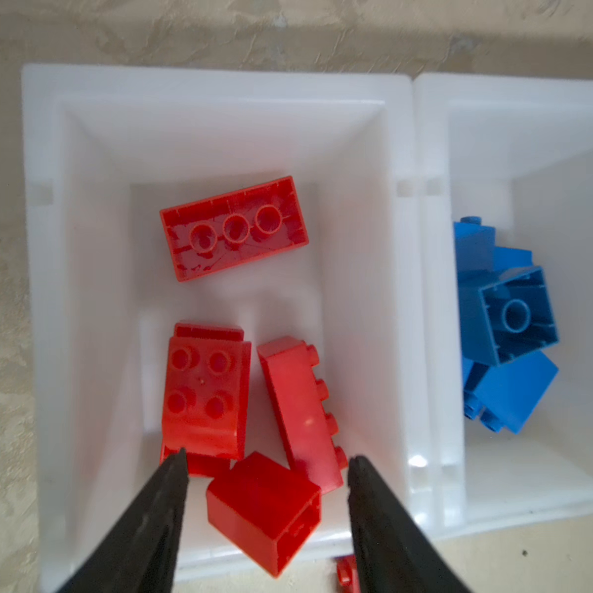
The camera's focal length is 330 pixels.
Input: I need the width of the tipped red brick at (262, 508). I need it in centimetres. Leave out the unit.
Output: 4.4
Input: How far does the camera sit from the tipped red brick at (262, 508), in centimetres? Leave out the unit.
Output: 13.0
